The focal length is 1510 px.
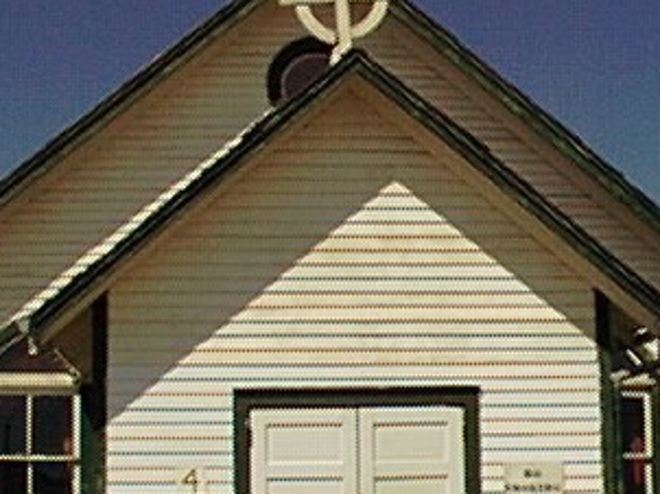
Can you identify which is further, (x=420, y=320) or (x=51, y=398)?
(x=51, y=398)

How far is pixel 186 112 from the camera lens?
15905 millimetres

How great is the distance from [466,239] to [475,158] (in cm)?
70

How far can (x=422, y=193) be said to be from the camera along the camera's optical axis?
40.5 feet

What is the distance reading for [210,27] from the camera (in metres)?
15.7

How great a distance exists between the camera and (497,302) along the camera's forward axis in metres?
12.3

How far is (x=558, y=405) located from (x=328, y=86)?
3.16 metres

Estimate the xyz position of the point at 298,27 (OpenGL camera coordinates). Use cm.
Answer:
(-34, 231, -1605)

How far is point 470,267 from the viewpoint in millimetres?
12277

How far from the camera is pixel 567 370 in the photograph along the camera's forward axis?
12.2 metres

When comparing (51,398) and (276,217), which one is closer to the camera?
(276,217)

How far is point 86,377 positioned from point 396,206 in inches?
115

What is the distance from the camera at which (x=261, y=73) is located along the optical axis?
16.0 m

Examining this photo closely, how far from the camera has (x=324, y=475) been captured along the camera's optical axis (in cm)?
1195

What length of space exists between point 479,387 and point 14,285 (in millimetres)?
5576

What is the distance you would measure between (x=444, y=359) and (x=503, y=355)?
1.57 ft

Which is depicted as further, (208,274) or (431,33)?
(431,33)

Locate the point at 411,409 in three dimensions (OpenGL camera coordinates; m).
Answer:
(0.66, -1.31, -12.10)

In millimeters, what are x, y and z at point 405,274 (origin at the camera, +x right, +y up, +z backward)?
(610, -223, -12246)

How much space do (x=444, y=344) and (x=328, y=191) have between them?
5.11 feet

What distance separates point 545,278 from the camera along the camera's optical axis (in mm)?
12294
